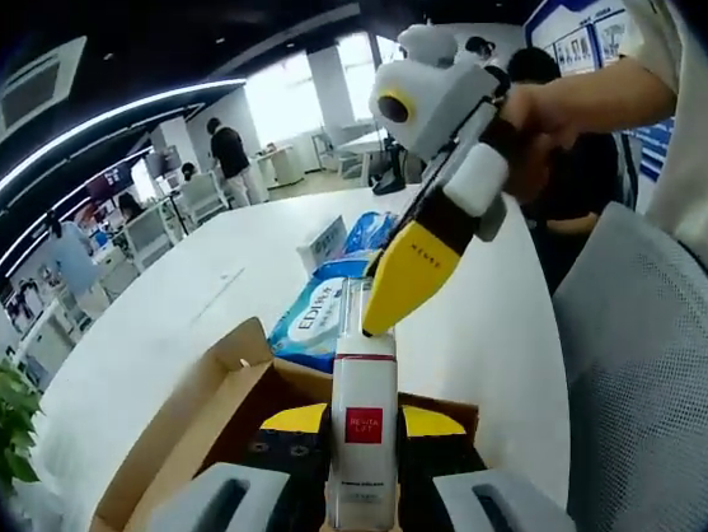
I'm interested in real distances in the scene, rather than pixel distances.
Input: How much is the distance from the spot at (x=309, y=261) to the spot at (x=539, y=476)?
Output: It's about 41 centimetres.
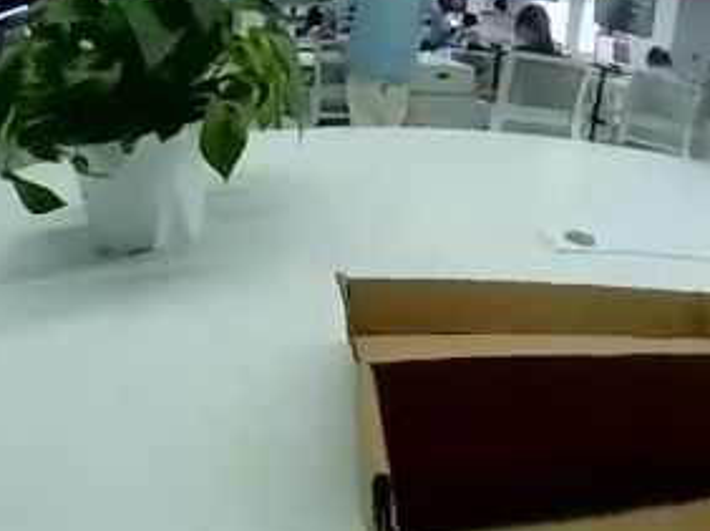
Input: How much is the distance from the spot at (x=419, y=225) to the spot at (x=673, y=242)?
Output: It's about 33 centimetres.
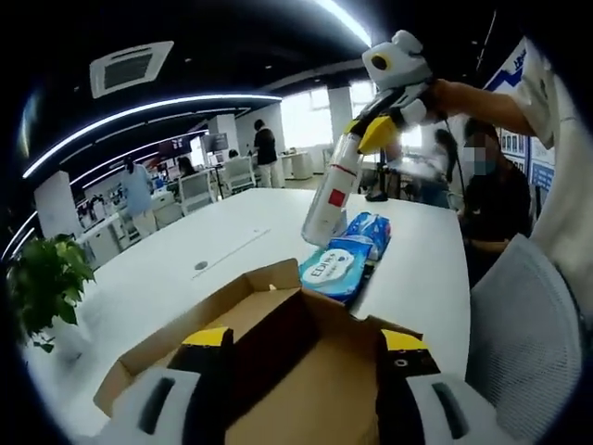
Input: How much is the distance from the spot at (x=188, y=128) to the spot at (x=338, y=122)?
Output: It's about 474 centimetres.
